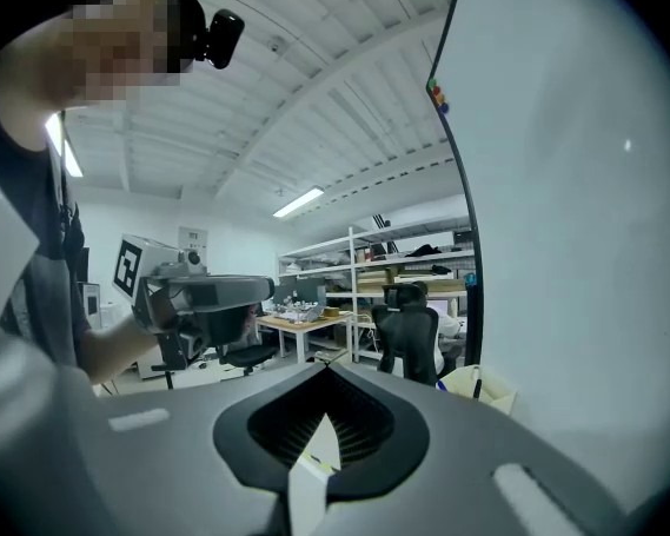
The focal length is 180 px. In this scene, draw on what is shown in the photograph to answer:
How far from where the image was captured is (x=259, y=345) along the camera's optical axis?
188.7 cm

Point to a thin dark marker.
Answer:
[477, 386]

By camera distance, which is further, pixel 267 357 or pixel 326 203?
pixel 326 203

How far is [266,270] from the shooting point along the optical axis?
340.8 centimetres

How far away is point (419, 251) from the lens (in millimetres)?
2002

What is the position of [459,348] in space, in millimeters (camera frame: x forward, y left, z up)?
(1142, -965, -605)

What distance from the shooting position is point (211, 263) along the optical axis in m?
2.532

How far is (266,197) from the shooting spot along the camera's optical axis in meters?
3.119

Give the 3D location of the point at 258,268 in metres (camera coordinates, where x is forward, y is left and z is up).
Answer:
(3.257, 1.473, 0.007)

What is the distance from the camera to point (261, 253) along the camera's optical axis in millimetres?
3362

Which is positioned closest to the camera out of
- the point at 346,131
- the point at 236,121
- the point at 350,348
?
the point at 236,121

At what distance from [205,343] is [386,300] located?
3.899 ft

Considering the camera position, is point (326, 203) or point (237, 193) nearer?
point (237, 193)

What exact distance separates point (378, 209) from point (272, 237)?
7.234 ft

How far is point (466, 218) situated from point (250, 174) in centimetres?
289.6

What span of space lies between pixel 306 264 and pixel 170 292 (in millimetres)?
3971

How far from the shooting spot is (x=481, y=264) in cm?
31.1

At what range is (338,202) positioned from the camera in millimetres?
3505
